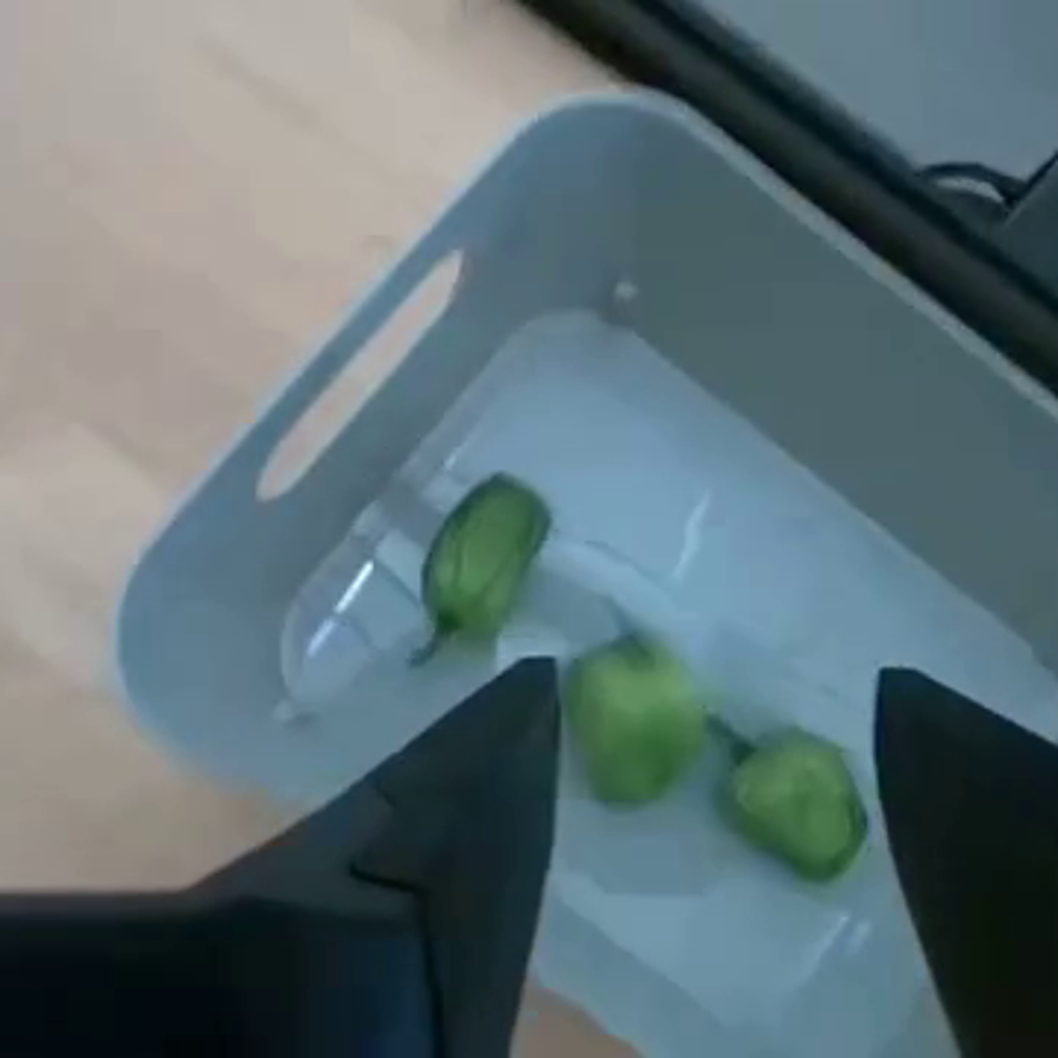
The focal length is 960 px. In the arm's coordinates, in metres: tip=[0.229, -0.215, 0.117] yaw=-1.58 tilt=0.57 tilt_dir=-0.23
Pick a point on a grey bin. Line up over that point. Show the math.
Grey bin: pixel (844, 509)
Going straight down, the gripper lands at: (621, 710)
Error right in the picture ≈ 0.063 m
Error up in the picture ≈ 0.052 m
Picture right, in the arm's axes = (cos(yaw), sin(yaw)) = (cos(-1.58), sin(-1.58)) = (-0.009, -1.000)
Picture up, in the arm's axes = (-sin(yaw), cos(yaw)) = (1.000, -0.009)
Move = error right × picture right + error up × picture up = 0.063 × (-0.009, -1.000) + 0.052 × (1.000, -0.009) = (0.051, -0.063) m
Target = tip + move = (0.229, -0.215) + (0.051, -0.063) = (0.280, -0.278) m
Distance to move = √(0.051² + (-0.063)²) = 0.081 m
Lined up already (within 0.02 m)? 0.081 ≥ 0.02, so no
